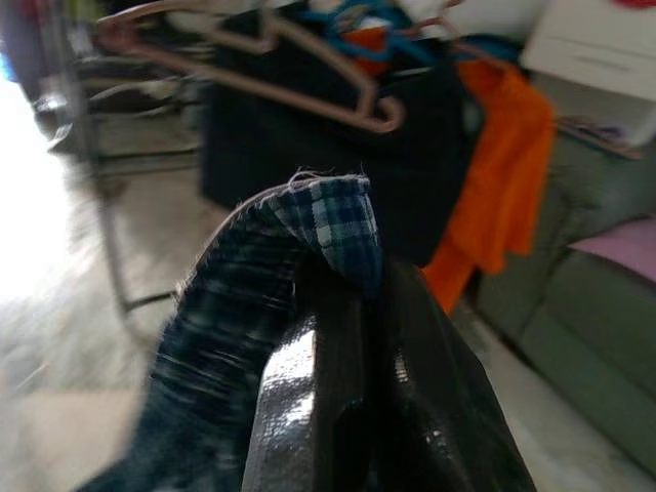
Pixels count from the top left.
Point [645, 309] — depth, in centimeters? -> Point [645, 309] sits about 81.3 centimeters away.
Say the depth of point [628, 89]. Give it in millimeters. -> About 917 millimeters.
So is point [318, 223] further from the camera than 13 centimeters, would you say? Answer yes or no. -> No.
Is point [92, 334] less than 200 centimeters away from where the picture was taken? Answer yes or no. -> Yes.
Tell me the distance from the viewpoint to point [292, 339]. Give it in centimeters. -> Depth: 6.5 centimeters.
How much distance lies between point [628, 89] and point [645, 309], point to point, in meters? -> Roughly 0.491 meters in a straight line.
